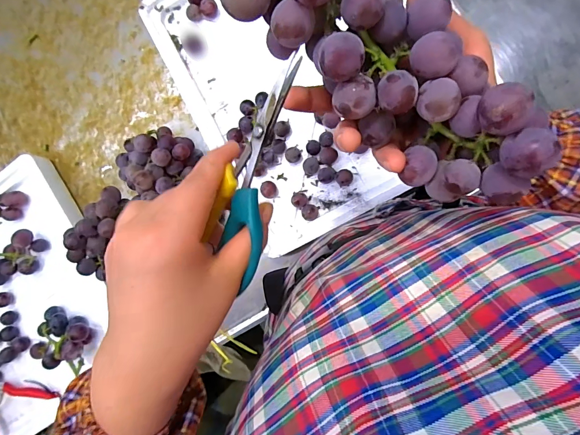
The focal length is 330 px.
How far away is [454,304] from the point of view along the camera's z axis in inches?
7.52

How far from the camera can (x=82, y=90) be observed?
1.802 ft

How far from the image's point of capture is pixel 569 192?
9.29 inches

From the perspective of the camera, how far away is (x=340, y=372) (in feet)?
0.64

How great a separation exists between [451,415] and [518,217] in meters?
0.13

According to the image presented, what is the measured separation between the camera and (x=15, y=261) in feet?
1.73

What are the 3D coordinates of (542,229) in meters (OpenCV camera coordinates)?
(0.147, 0.007, 0.193)

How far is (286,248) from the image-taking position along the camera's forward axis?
18.23 inches

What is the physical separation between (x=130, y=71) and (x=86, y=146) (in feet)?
0.48

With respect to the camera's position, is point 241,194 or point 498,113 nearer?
point 498,113

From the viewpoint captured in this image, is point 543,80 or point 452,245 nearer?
point 452,245

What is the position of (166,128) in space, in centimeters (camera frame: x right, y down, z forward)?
(-19.0, -13.7, 50.1)

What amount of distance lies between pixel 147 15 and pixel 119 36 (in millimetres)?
90

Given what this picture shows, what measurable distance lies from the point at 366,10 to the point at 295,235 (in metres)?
0.33

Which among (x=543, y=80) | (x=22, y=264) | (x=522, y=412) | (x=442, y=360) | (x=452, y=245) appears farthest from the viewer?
(x=22, y=264)

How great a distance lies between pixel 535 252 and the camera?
183 mm

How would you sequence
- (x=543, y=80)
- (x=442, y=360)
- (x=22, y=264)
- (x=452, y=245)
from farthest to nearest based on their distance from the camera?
(x=22, y=264) > (x=543, y=80) > (x=452, y=245) > (x=442, y=360)

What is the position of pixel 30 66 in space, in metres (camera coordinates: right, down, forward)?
(-0.441, -0.257, 0.551)

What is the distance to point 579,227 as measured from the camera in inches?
7.22

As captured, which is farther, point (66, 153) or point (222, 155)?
point (66, 153)

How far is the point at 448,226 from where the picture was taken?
23.9cm

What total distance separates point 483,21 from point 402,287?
1.465 ft

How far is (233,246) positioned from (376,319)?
10.3 centimetres
